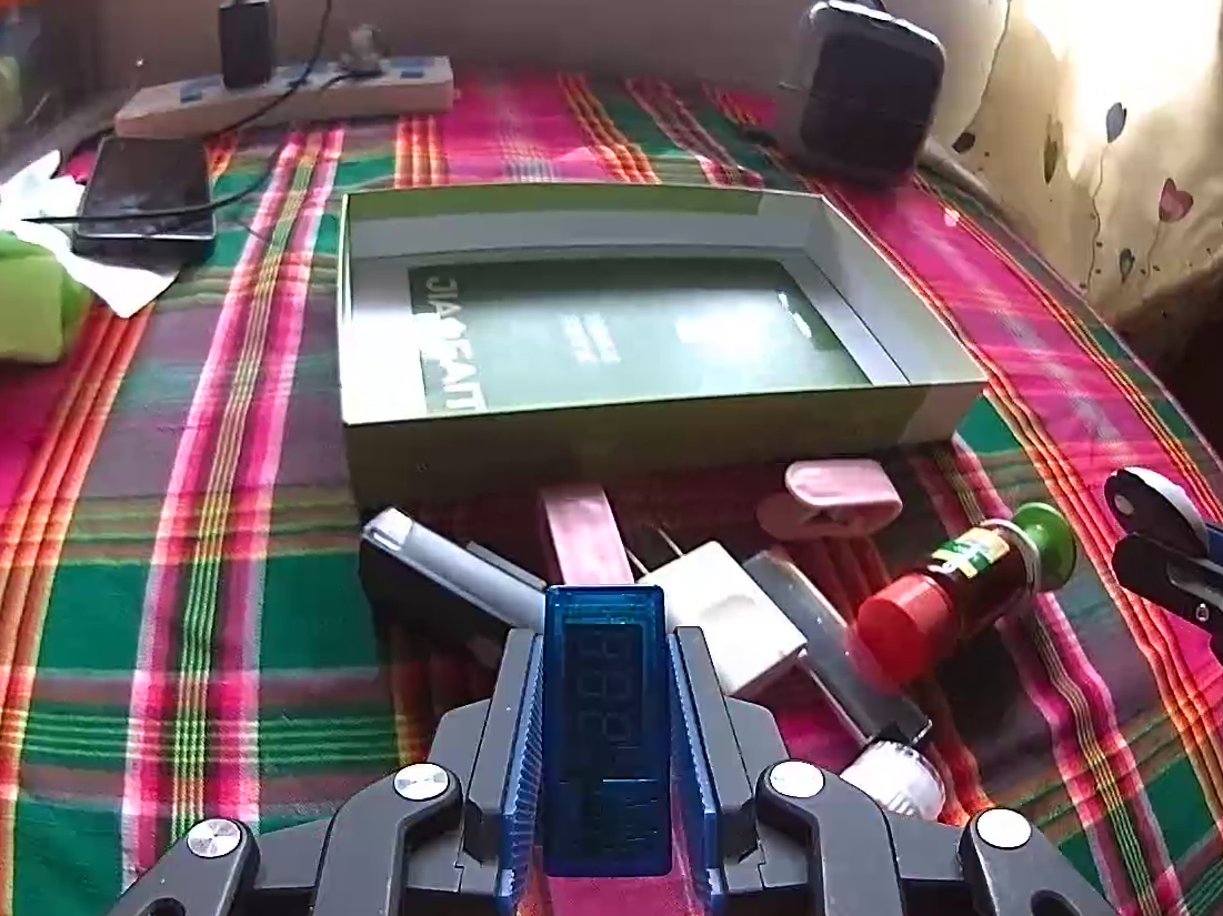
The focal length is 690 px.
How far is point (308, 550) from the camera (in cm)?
18.7
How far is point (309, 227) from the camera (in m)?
0.294
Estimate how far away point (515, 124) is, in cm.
42.9
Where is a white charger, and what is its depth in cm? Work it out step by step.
Location: (723, 615)
Endpoints: (678, 558), (776, 679)
Span in the image = sqrt((776 - 678)^2 + (679 - 558)^2) = 156 px
True span ≈ 4.2 cm
Distance from the camera = focal length * true span / span in the image = 690 * 4.2 / 156 = 18.6 cm
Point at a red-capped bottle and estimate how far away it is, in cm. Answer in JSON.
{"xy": [943, 594], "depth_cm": 17.5}
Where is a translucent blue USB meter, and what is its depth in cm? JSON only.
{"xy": [604, 750], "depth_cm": 10.5}
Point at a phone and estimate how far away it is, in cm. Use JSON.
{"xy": [143, 197], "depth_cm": 27.4}
